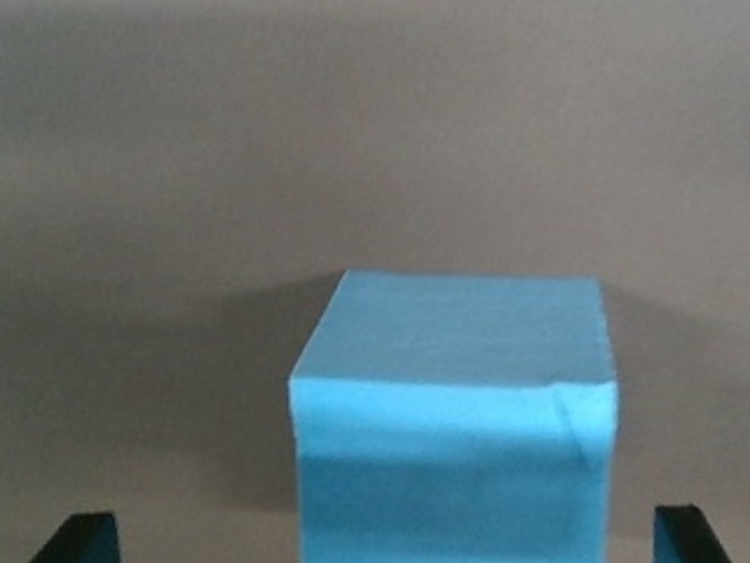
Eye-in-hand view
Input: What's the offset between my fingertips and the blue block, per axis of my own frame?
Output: Right by 1.1 cm; up by 2.6 cm; back by 0.4 cm
